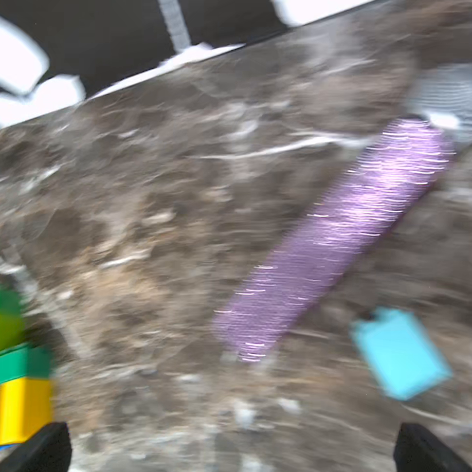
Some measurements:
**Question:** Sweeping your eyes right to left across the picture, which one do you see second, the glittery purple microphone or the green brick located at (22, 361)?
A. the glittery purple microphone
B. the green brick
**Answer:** B

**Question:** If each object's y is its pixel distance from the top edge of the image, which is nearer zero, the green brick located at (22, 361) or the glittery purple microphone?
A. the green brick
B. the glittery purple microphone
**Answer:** B

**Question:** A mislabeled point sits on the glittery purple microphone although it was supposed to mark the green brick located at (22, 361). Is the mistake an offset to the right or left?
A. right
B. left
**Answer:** A

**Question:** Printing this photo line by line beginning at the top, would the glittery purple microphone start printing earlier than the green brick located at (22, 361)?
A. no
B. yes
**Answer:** B

